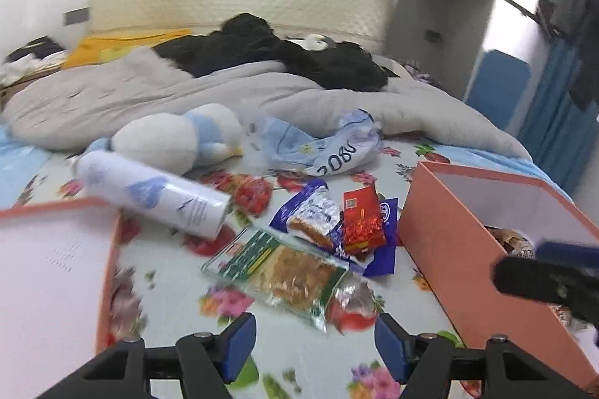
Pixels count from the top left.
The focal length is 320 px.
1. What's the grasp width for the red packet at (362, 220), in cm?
5.2 cm.
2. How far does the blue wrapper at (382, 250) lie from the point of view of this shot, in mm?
386 mm.
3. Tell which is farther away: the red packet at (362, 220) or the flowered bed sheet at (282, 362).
The red packet.
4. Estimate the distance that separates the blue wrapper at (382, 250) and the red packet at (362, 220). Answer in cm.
4.6 cm.
